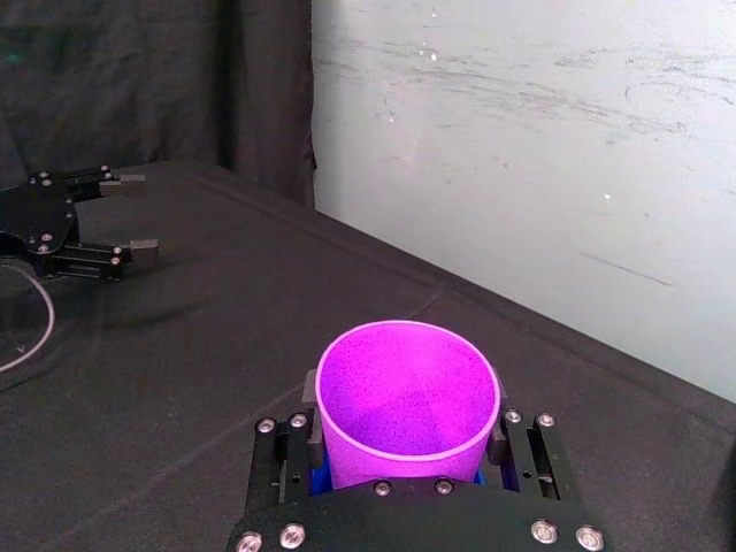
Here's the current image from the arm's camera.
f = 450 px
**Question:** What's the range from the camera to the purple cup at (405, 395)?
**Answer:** Approx. 18.9 centimeters

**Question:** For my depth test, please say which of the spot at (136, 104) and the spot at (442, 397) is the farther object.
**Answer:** The spot at (136, 104)

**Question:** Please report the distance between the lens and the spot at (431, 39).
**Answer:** Approx. 70.6 centimeters

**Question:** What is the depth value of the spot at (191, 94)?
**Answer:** Approx. 75.9 centimeters

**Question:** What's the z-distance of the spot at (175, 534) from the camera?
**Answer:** Approx. 23.6 centimeters

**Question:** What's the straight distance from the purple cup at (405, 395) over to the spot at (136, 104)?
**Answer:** Approx. 73.1 centimeters

